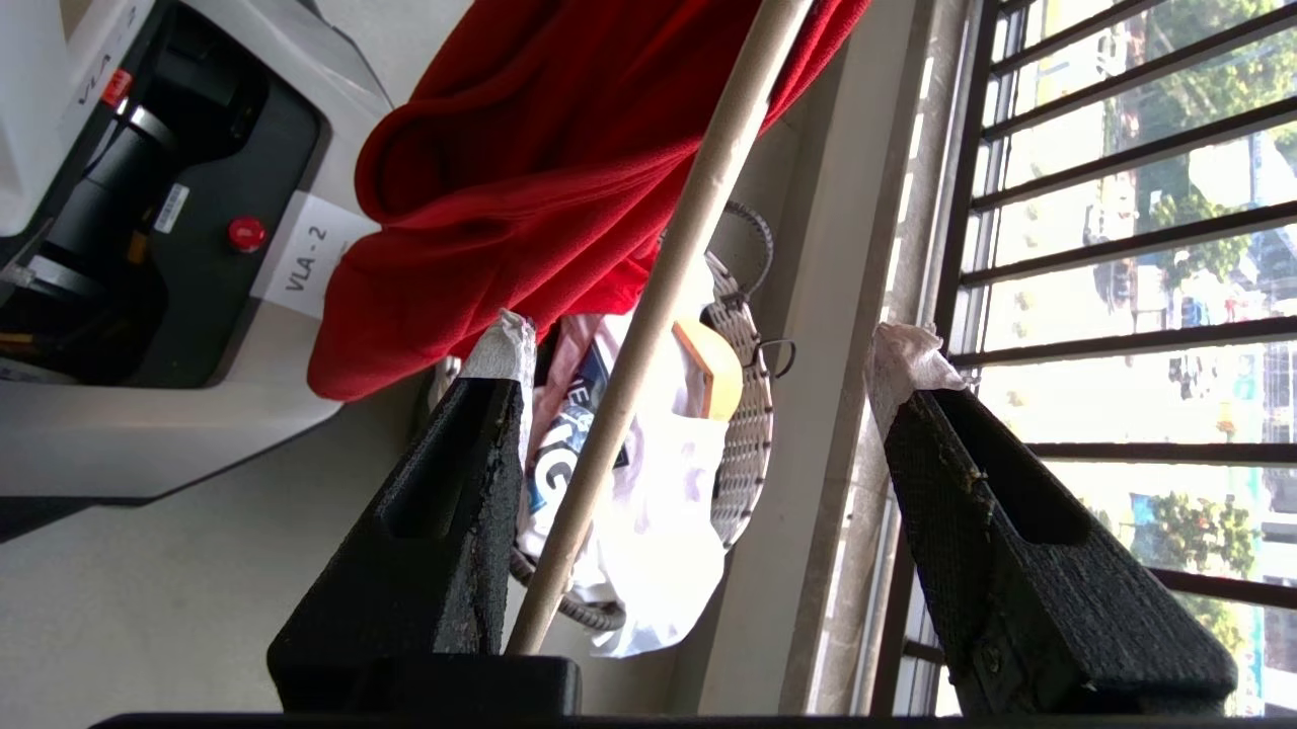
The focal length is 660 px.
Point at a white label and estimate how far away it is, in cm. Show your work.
Position in the image: (321, 229)
Edges: (293, 309), (337, 205)
Apparent size = sqrt((337 - 293)**2 + (309 - 205)**2) = 113 px
Physical size ~ 10.0 cm
Depth = focal length * physical size / apparent size = 660 * 10.0 / 113 = 58.4 cm
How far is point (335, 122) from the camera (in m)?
0.59
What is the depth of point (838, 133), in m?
1.22
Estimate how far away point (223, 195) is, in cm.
54.2
